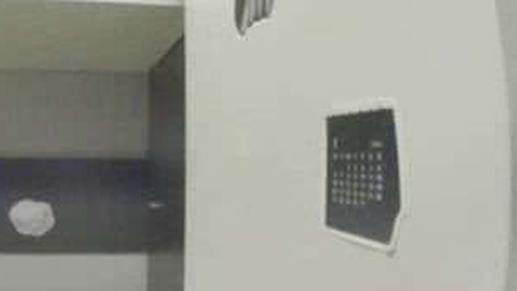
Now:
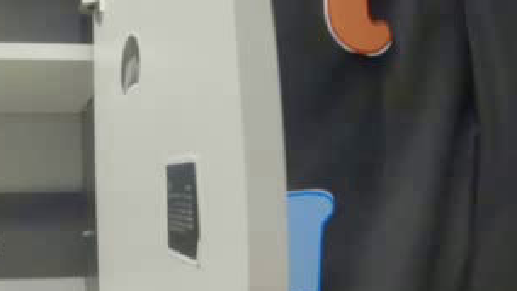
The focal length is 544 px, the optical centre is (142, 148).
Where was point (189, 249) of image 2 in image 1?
[374, 219]
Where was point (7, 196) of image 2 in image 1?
[64, 162]
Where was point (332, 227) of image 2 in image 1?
hidden
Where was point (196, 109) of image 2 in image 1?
[383, 40]
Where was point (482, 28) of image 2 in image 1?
out of view
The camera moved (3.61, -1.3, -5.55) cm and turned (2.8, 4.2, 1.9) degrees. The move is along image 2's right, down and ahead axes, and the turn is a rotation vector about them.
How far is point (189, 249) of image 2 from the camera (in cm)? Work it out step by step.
In image 1: (374, 219)
Lens distortion: too large to triangulate
Depth ≈ 20.8 cm
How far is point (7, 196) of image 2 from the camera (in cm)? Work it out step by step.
In image 1: (64, 162)
Lens distortion: too large to triangulate
Depth ≈ 64.7 cm
